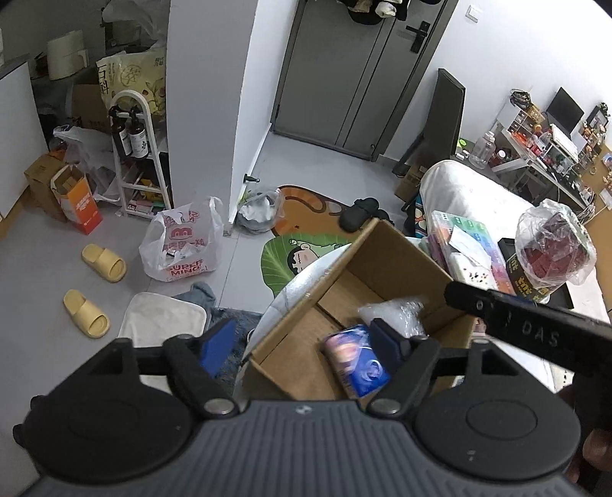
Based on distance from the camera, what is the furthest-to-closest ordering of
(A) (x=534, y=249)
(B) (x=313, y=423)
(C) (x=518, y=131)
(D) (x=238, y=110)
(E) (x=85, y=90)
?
(C) (x=518, y=131) > (E) (x=85, y=90) > (D) (x=238, y=110) > (A) (x=534, y=249) > (B) (x=313, y=423)

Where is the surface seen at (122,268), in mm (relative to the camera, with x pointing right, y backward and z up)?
(-718, -970, -51)

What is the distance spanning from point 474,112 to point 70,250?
237.3 cm

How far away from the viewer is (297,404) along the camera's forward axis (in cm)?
6.0

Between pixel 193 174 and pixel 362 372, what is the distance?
0.938 m

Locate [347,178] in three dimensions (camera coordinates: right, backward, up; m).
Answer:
(0.278, -1.682, 0.468)

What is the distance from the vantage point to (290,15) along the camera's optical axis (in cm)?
102.2

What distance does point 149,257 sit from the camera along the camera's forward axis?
81.2cm

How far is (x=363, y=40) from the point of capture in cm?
122.1

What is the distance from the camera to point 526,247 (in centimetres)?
32.7

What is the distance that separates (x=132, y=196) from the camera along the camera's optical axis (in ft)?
3.623

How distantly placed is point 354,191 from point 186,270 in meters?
1.075

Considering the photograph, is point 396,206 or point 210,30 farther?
point 396,206

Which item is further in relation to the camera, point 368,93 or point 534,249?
point 368,93

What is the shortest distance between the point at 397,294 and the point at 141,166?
110.1 centimetres

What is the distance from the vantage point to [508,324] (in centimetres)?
10.7

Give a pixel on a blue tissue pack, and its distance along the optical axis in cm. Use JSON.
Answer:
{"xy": [358, 359], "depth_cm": 26.8}

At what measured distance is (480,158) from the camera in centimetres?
134.3
